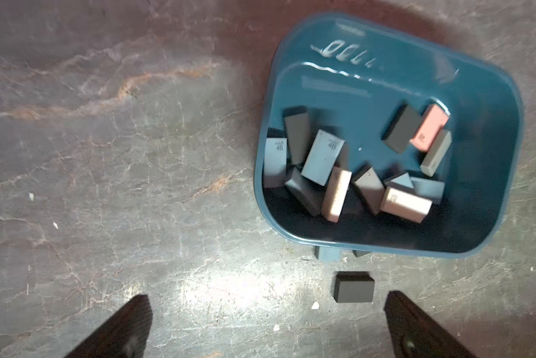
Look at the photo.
**Question:** If we only count the gripper's forward direction, how far is the pale grey rectangular rubber eraser at (276, 144) from the fingertips?
Options: 151 mm | 295 mm
**Answer:** 151 mm

**Question:** Shift needed to aim at the pale grey rectangular rubber eraser at (276, 144), excluding any forward motion, in mm?
**Answer:** Right: 8 mm / up: 5 mm

